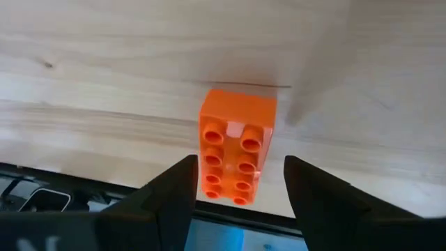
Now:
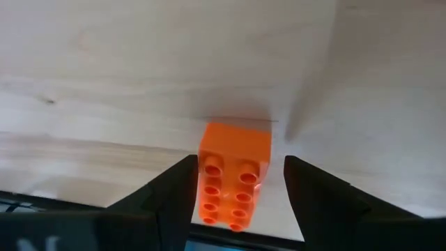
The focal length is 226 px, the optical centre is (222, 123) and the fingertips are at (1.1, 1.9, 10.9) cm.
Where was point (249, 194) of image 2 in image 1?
[253, 164]
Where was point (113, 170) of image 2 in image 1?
[116, 142]
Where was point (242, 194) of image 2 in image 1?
[245, 163]
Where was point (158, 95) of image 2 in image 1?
[159, 56]
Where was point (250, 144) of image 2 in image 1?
[254, 110]
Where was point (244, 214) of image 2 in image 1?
[248, 186]
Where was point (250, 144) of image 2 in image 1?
[255, 110]
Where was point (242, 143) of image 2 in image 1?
[246, 109]
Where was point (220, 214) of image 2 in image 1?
[223, 187]
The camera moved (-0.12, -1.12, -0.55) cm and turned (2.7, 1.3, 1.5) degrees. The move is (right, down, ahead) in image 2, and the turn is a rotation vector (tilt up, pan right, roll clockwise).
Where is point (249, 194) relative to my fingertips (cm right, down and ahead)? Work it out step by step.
Match in image 1: (253, 164)
Lens distortion: small
With the camera's turn undone = (253, 164) rotated by (-2.7, -1.3, -1.5) degrees = (249, 174)
Shift in y = 174 - 194 = -20 px
Pixels from centre = 174 - 123 = 51 px
Depth = (focal length · move down - pixels from centre · move ahead) / shift = (226 · (-1.12) - 51 · (-0.55)) / (-20) = (-253.12 - (-28.05)) / (-20) = -225.07 / (-20) = 11.3 cm
Right of the camera = (x - centre x) · depth / focal length = (249 - 222) · 11.3 / 226 = 1.4 cm
Down from the camera = (y - centre y) · depth / focal length = (194 - 123) · 11.3 / 226 = 3.6 cm
From the fingertips = (right, down, depth) - fingertips = (1.4, 3.6, 11.3) - (1.1, 1.9, 10.9) = (0.3, 1.7, 0.4) cm
Between the fingers? maybe
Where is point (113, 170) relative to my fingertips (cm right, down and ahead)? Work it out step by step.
Match in image 1: (116, 142)
Lens distortion: small
With the camera's turn undone = (116, 142) rotated by (-2.7, -1.3, -1.5) degrees = (110, 156)
Shift in y = 156 - 170 = -14 px
Pixels from centre = 156 - 123 = 33 px
Depth = (focal length · move down - pixels from centre · move ahead) / shift = (226 · (-1.12) - 33 · (-0.55)) / (-14) = (-253.12 - (-18.15)) / (-14) = -234.97 / (-14) = 16.8 cm
Right of the camera = (x - centre x) · depth / focal length = (113 - 222) · 16.8 / 226 = -8.1 cm
Down from the camera = (y - centre y) · depth / focal length = (170 - 123) · 16.8 / 226 = 3.5 cm
From the fingertips = (right, down, depth) - fingertips = (-8.1, 3.5, 16.8) - (1.1, 1.9, 10.9) = (-9.2, 1.6, 5.9) cm
Between the fingers? no
